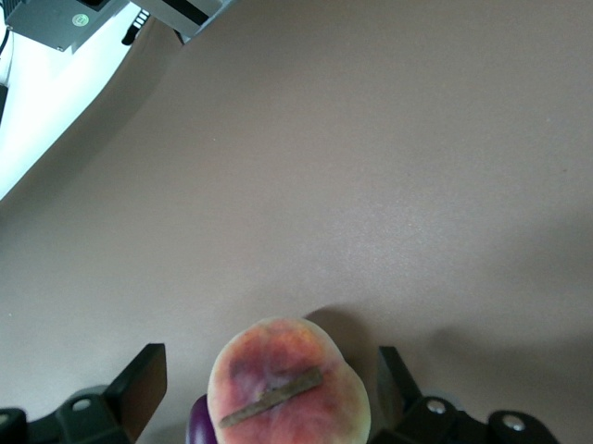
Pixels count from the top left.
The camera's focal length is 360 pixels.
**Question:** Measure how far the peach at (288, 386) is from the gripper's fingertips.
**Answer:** 0.7in

